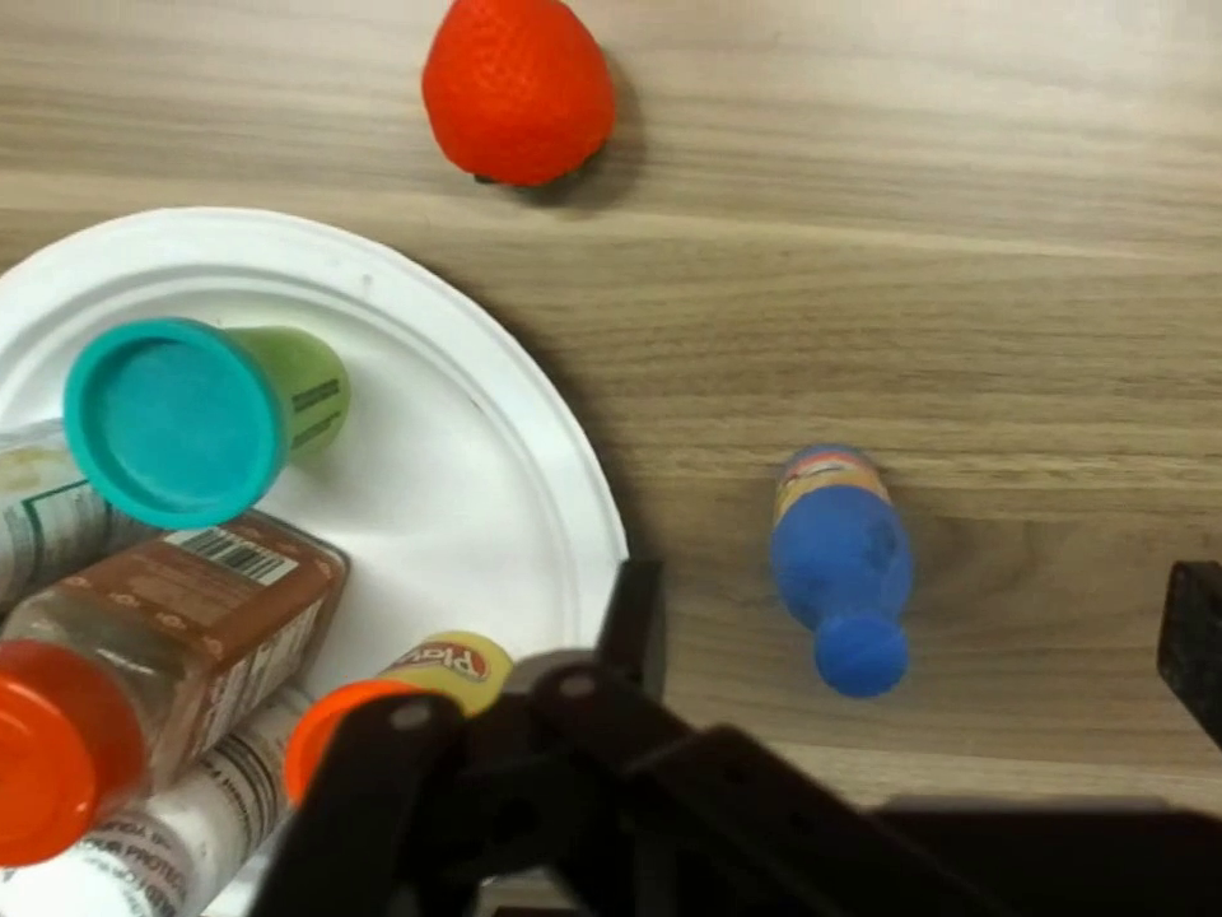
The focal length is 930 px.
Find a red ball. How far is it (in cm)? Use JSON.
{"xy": [518, 94], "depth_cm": 21.3}
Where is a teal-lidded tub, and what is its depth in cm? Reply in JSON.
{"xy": [177, 422], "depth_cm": 22.7}
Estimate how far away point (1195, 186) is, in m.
0.250
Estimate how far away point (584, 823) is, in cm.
11.5
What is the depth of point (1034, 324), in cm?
26.0
